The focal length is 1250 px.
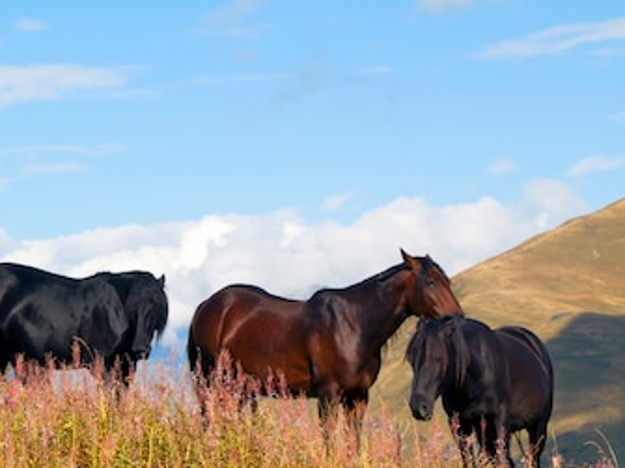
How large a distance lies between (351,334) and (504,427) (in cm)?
213

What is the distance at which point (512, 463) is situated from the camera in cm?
1277

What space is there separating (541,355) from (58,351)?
255 inches

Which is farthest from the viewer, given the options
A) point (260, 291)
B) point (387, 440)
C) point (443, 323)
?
point (260, 291)

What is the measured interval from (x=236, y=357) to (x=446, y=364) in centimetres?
315

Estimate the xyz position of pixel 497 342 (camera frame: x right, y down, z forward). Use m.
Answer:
(2.28, 1.34, 15.66)

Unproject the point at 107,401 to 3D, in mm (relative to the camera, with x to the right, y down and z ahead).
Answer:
(-1869, 1533, 11263)

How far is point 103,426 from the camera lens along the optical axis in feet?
34.4

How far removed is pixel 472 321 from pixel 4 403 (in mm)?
6735

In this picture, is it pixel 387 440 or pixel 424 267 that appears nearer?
pixel 387 440

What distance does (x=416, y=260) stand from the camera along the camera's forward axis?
14.9 m

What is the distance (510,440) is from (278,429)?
17.8ft

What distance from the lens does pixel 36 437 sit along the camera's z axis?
9.91m

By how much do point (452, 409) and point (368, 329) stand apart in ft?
4.77

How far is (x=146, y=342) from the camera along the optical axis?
16.7m

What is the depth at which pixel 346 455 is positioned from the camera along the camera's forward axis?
10.8 m

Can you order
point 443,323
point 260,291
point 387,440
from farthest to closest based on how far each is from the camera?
point 260,291 → point 443,323 → point 387,440

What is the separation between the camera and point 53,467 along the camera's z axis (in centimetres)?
938

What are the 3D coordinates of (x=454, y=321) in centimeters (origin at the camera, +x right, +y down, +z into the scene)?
(162, 101, 1447)

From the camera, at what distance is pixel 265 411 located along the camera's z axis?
37.5 ft

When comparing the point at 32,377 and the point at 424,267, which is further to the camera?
the point at 424,267

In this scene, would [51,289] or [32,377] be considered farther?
[51,289]

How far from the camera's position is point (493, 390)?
1524cm
